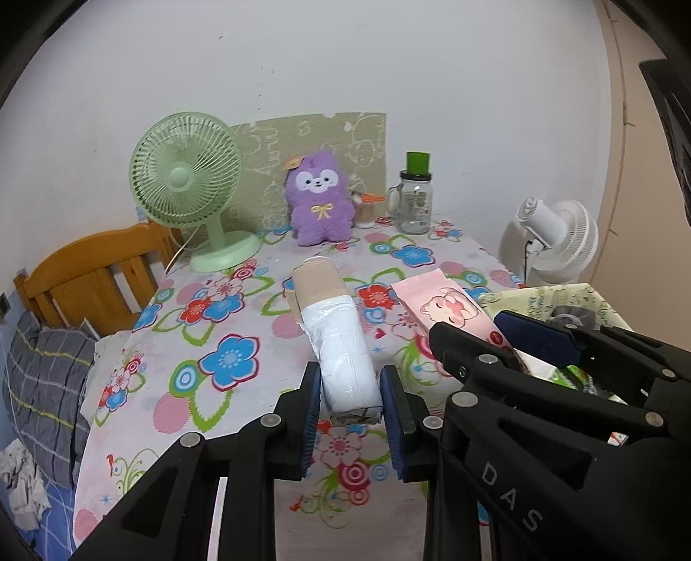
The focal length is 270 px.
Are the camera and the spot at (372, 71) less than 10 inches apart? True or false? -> False
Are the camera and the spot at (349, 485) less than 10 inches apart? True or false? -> True
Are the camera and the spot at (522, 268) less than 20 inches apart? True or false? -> False
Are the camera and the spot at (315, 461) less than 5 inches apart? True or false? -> False
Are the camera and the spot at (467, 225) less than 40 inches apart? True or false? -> True
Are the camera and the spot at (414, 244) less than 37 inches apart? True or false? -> True
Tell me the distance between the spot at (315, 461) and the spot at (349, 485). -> About 1.5 inches
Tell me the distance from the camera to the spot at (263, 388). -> About 10.6 inches
